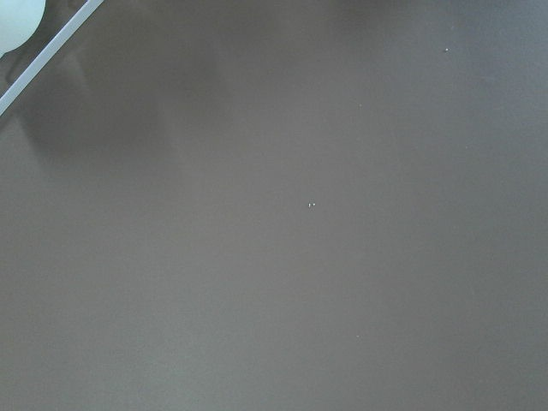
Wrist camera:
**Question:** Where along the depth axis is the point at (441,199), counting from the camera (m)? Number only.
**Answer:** 0.351

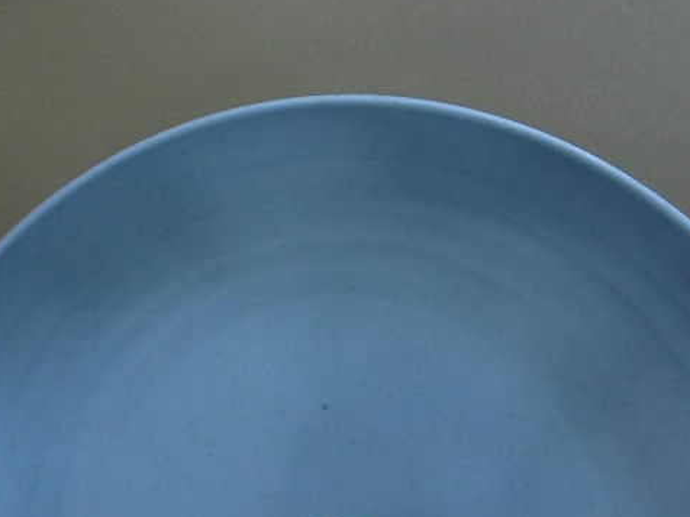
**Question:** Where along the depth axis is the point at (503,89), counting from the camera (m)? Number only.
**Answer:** 0.187

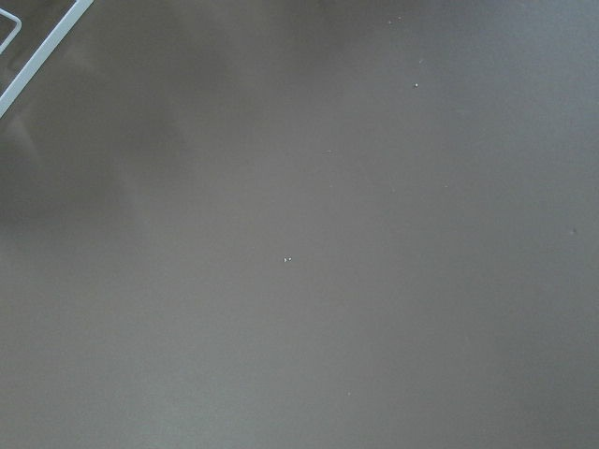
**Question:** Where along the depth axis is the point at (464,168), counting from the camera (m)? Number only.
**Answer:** 0.352

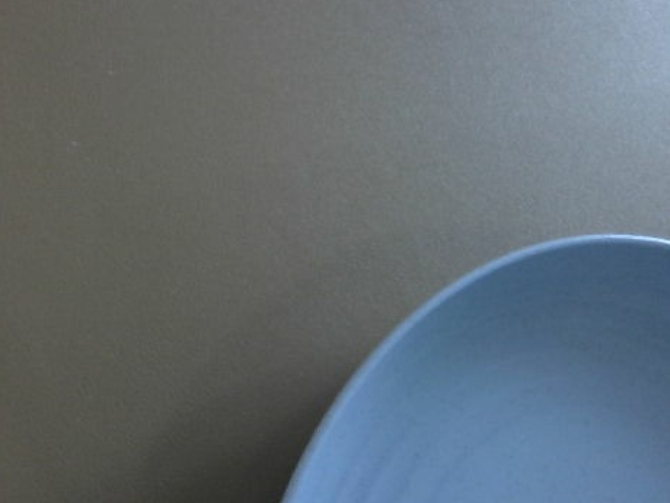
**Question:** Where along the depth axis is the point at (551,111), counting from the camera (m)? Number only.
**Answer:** 0.225

